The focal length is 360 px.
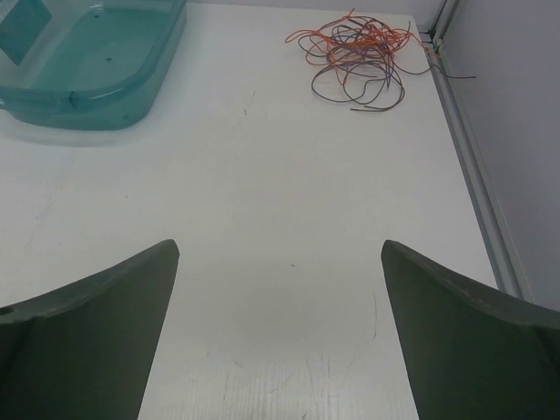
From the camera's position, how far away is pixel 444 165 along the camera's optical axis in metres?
0.489

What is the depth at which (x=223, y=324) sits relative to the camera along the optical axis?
0.351 m

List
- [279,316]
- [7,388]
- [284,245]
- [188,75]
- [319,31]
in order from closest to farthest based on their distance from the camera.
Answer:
[7,388] → [279,316] → [284,245] → [188,75] → [319,31]

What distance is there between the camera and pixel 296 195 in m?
0.446

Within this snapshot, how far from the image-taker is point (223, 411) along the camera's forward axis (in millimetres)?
310

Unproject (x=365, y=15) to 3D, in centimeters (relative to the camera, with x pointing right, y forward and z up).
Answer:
(16.5, 67.3, 37.3)

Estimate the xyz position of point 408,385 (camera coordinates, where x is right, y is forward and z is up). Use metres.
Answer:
(0.121, 0.330, -0.164)

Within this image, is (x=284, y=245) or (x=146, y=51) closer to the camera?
(x=284, y=245)

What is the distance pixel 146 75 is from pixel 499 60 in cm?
47.0

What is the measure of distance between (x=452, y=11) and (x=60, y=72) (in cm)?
66.7

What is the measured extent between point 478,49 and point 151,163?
51.0 centimetres

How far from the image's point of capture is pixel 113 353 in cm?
9.6

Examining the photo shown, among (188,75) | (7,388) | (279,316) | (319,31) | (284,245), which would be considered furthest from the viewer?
(319,31)

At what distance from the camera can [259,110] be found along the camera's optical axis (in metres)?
0.530

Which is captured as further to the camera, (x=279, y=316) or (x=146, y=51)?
(x=146, y=51)

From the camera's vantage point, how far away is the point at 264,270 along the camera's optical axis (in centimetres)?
38.6

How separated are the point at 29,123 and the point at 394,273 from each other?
54.3 centimetres

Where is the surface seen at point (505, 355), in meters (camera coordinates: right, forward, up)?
(0.044, 0.068, -0.029)

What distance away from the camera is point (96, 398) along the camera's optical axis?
0.088 meters

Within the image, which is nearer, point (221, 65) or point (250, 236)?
point (250, 236)

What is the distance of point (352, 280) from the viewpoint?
1.262ft

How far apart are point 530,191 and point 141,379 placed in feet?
1.492

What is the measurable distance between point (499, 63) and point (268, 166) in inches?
13.72
